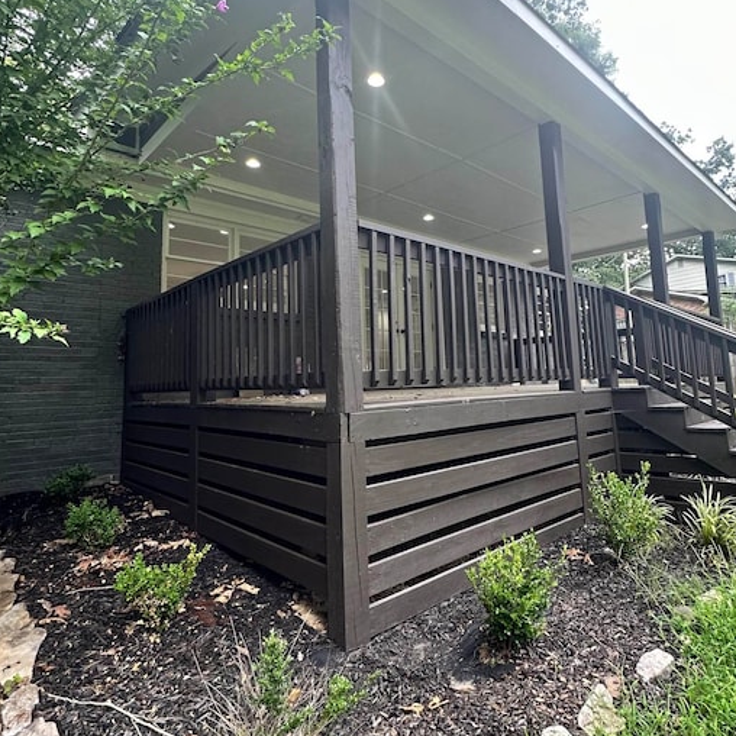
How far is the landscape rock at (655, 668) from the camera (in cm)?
226.0
